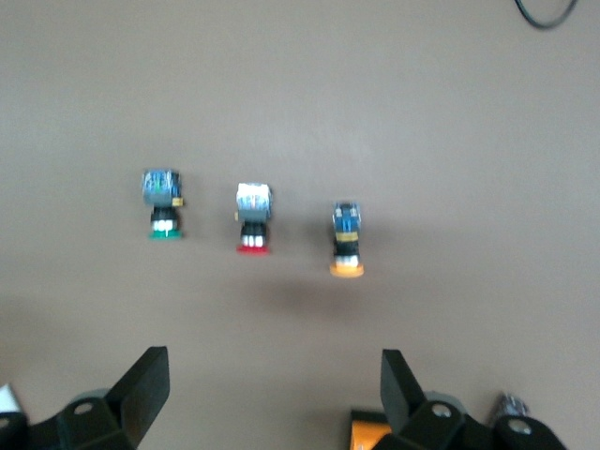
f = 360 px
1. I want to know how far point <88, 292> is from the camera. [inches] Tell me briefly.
It's about 18.0 inches away.
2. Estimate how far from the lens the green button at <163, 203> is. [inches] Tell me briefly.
Looks like 16.0 inches.
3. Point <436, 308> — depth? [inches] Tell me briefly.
Close to 17.1 inches.
